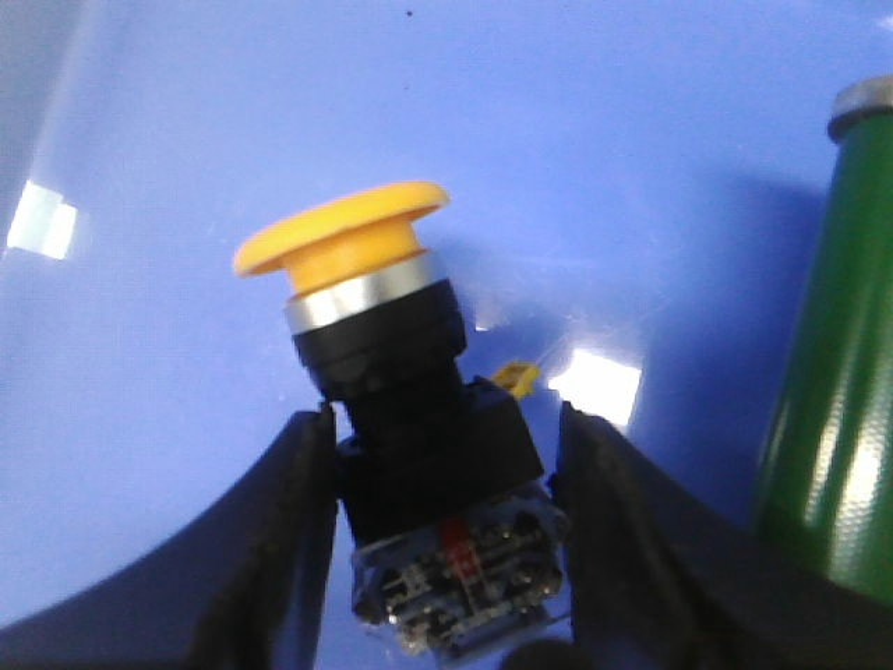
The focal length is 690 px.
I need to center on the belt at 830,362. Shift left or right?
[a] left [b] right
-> [b]
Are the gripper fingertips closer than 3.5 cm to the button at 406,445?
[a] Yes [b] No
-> [a]
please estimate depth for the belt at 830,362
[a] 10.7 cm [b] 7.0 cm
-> [a]
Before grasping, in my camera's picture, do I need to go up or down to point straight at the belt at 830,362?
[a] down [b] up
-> [b]
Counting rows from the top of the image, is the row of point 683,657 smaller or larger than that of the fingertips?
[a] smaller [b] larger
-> [b]
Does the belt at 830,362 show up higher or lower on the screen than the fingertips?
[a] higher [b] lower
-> [a]
